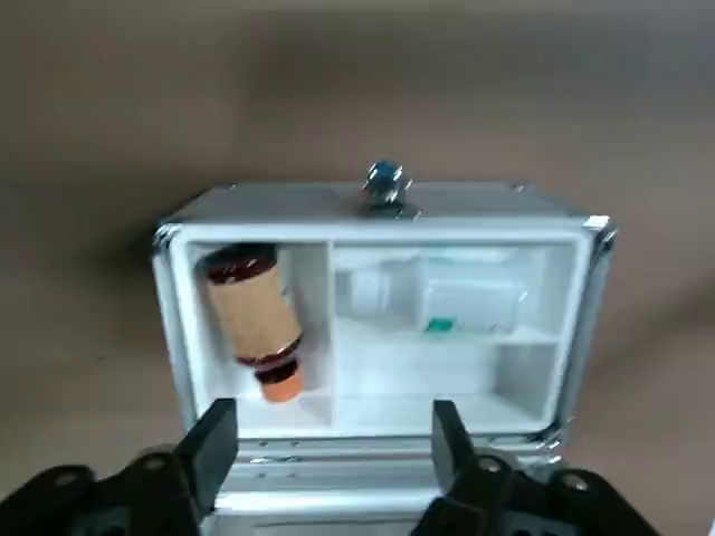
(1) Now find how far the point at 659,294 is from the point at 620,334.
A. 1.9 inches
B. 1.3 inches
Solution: A
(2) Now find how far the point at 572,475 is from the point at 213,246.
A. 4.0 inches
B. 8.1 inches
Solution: B
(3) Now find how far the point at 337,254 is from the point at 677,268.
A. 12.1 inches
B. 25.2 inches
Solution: A
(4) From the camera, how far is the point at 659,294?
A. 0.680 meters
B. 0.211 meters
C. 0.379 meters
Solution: C
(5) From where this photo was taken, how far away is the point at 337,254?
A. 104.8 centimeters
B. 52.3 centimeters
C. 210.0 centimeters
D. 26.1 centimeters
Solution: D
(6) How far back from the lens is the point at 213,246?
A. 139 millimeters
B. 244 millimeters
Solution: B
